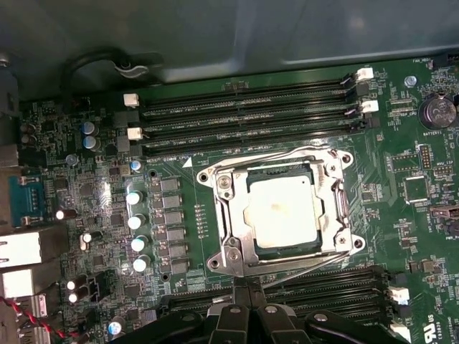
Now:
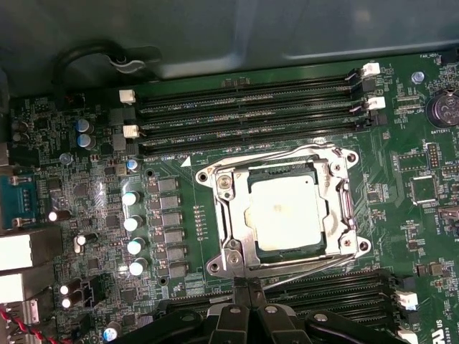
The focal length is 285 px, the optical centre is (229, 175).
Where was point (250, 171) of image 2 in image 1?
[249, 172]
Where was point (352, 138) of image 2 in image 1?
[347, 140]
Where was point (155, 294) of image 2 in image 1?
[157, 289]
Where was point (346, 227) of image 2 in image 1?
[341, 225]
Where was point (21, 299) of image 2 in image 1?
[31, 293]
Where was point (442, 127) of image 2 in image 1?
[433, 130]
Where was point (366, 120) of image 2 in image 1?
[360, 122]
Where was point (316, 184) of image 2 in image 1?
[312, 184]
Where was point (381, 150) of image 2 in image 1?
[375, 151]
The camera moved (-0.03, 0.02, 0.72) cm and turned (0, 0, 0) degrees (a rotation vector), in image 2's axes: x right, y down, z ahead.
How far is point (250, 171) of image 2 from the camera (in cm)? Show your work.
Same point in image 1: (249, 172)
Lens distortion: small
With the camera's turn undone = (249, 172) rotated by (0, 0, 0) degrees = (249, 172)
Shift in x = 249 − 250 = -1 px, too small to triangulate
Depth ≈ 17.3 cm
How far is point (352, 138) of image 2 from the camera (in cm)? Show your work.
Same point in image 1: (347, 140)
Lens distortion: small
With the camera's turn undone = (347, 140) rotated by (0, 0, 0) degrees = (347, 140)
Shift in x = 347 − 352 = -5 px, too small to triangulate
Depth ≈ 18.0 cm
